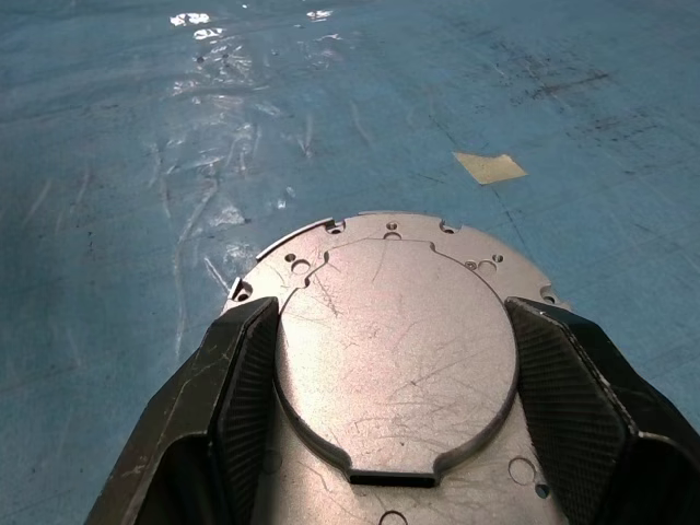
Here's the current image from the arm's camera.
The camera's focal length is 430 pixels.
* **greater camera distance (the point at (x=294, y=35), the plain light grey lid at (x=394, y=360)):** point at (x=294, y=35)
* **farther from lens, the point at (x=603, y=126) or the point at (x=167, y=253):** point at (x=603, y=126)
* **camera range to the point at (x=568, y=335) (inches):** 3.1
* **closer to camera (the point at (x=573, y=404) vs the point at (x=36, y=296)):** point at (x=573, y=404)
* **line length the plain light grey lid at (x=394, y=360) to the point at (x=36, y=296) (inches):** 5.9
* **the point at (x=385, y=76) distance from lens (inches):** 10.9
